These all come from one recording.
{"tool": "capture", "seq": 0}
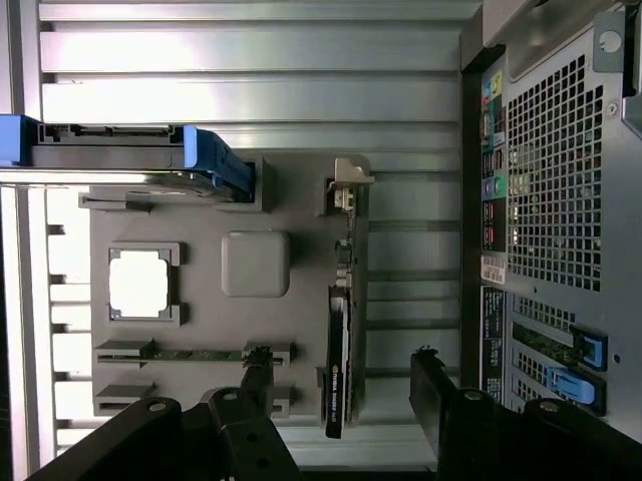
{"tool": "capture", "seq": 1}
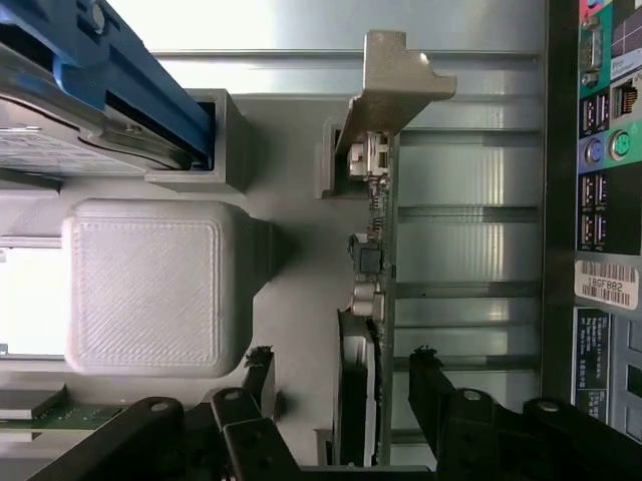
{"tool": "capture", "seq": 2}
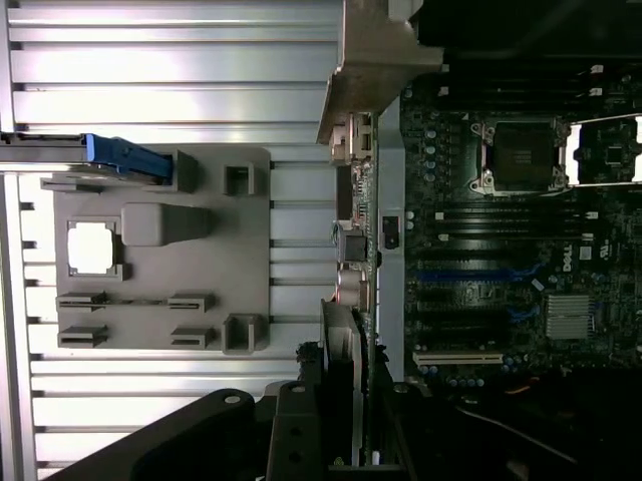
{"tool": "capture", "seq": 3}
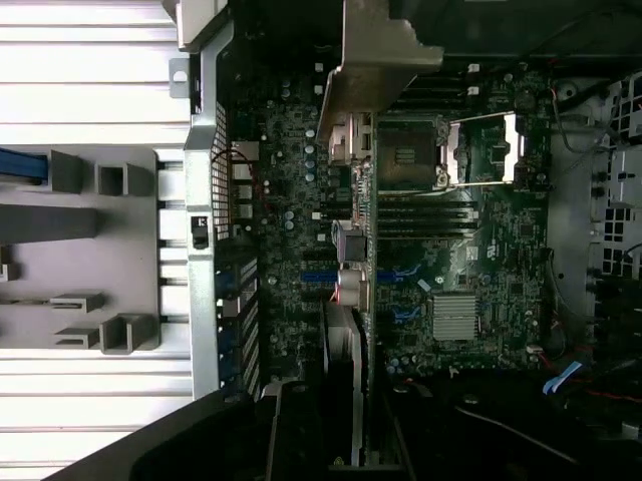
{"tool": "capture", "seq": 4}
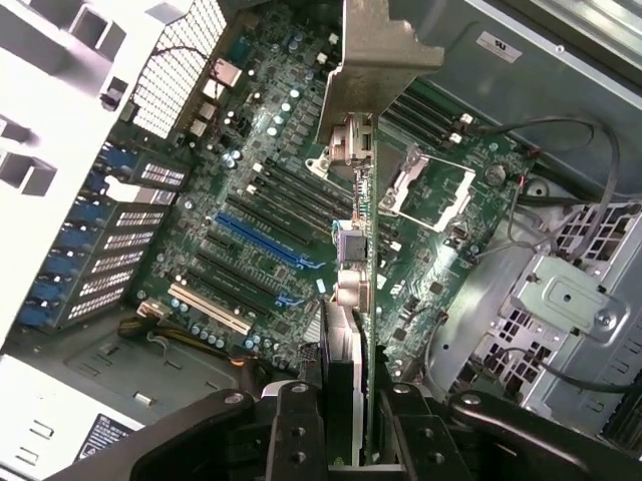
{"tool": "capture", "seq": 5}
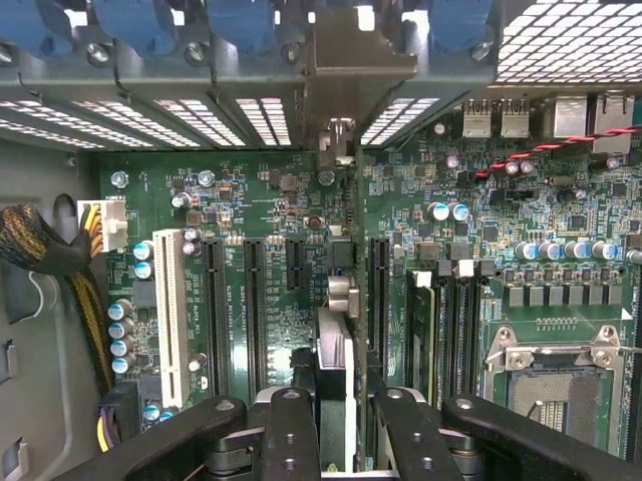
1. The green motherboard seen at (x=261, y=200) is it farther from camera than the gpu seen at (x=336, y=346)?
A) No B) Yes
B)
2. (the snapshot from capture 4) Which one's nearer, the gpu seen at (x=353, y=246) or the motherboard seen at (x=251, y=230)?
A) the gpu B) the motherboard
A)
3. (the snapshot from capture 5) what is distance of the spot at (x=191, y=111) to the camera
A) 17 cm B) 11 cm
B)
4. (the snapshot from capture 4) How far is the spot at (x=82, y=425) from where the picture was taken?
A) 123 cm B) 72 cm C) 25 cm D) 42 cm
C)
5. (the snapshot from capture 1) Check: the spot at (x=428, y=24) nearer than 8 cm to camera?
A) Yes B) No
B)
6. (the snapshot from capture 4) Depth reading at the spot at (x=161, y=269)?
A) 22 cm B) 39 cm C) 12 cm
B)
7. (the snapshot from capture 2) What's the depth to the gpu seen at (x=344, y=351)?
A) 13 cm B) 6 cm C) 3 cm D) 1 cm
A)
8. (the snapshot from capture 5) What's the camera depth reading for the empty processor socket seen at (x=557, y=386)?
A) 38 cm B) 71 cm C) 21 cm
C)
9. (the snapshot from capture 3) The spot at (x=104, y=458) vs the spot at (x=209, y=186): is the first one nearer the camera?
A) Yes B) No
A)
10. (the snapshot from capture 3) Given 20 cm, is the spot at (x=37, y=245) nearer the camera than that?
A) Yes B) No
B)
